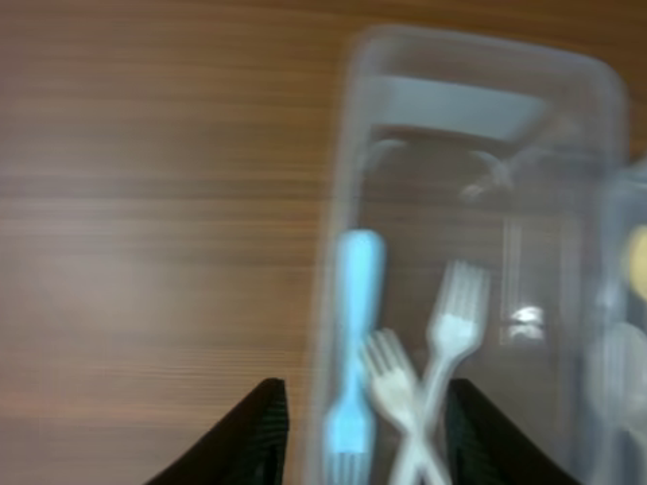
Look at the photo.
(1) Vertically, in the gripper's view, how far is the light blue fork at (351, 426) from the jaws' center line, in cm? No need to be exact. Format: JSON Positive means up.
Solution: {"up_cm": -15}
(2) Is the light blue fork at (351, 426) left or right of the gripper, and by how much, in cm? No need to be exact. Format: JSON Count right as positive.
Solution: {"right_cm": -1}
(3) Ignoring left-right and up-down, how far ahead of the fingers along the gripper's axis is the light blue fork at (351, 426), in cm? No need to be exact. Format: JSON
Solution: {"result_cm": 12}
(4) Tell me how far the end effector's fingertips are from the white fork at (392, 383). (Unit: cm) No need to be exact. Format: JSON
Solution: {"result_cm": 19}
